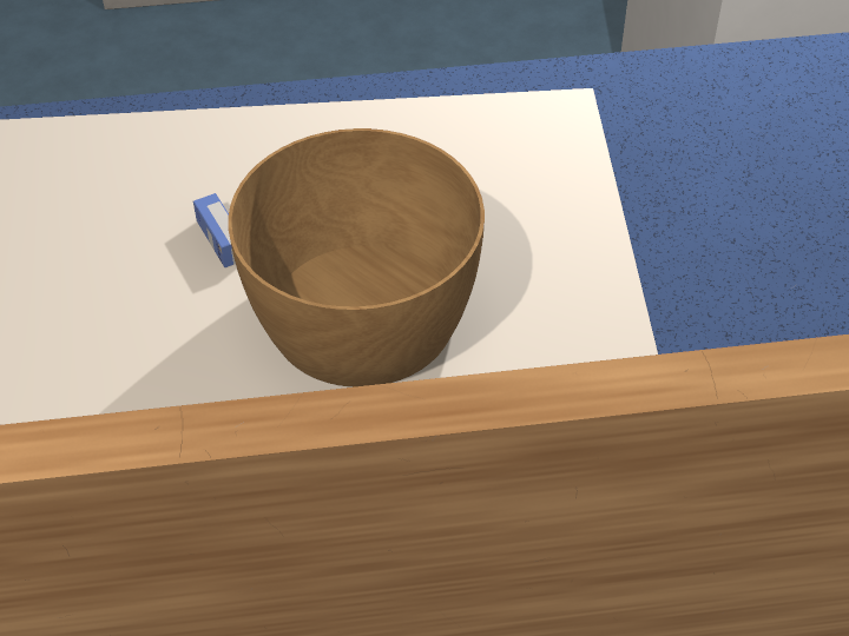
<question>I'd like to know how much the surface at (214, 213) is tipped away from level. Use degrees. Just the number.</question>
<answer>0</answer>
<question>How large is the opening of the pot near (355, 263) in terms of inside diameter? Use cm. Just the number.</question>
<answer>19.3</answer>
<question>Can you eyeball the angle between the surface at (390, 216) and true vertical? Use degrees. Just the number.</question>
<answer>15</answer>
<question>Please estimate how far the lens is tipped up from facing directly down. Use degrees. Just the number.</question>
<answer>41</answer>
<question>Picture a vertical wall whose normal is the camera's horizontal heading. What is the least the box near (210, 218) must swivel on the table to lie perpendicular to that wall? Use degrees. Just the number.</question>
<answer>28</answer>
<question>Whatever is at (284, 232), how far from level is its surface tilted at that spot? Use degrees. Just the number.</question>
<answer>77</answer>
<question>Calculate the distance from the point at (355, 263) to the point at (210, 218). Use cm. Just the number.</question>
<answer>13.3</answer>
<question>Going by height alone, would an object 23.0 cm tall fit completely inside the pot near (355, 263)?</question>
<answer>No</answer>
